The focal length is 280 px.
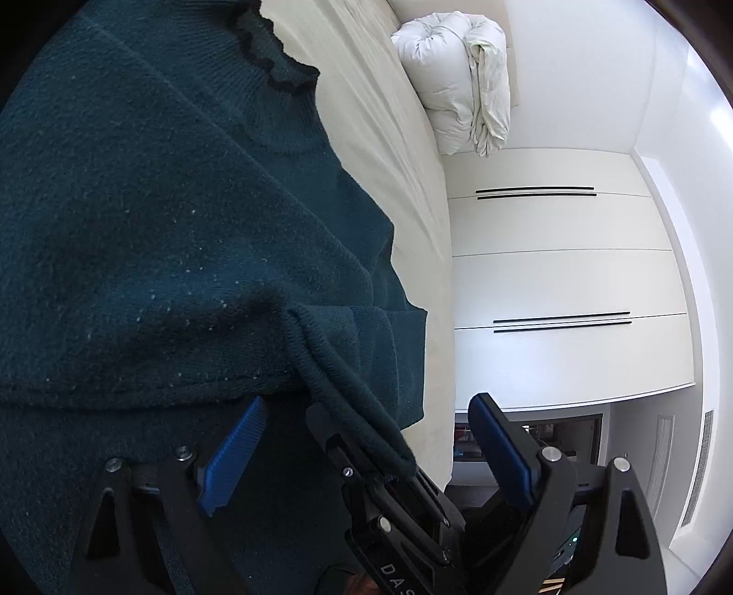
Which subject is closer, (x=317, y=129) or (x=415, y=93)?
(x=317, y=129)

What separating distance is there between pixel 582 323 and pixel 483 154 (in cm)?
118.0

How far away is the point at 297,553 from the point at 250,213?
208 mm

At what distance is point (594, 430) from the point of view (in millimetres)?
2381

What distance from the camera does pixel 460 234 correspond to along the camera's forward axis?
184.9cm

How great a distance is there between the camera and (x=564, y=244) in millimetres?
1528

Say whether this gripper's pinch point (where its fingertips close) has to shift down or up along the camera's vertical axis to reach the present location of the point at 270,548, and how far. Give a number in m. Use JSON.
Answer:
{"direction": "down", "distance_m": 0.099}

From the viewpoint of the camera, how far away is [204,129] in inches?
3.67

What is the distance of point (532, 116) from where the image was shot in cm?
142.7

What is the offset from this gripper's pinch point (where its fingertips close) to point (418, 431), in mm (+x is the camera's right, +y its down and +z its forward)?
(85, 155, 307)

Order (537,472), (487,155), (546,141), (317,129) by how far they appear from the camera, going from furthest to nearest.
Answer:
(546,141)
(487,155)
(317,129)
(537,472)

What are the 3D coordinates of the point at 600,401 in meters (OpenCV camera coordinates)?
(1.437, 0.516, 1.238)

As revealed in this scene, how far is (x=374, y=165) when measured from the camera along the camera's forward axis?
1.049ft

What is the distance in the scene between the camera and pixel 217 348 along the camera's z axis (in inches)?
4.35

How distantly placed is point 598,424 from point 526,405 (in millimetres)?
2100

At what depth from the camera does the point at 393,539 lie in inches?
3.58

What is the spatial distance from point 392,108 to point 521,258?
1.53 metres

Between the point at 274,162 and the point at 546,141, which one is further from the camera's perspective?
the point at 546,141

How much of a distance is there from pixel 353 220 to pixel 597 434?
372.8 centimetres

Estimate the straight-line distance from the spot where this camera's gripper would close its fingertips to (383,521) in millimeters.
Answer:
63

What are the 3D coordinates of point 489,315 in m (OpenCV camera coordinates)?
(0.760, -0.015, 1.652)

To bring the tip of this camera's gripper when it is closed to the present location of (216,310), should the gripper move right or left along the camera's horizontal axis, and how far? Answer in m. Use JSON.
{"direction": "left", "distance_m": 0.063}

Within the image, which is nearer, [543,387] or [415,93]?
[415,93]

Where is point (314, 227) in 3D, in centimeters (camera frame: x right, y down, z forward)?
(-3.4, -5.8, 17.3)

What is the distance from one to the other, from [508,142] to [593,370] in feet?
6.01

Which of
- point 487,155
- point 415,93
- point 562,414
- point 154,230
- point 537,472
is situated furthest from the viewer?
point 562,414

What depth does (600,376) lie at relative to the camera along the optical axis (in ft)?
4.18
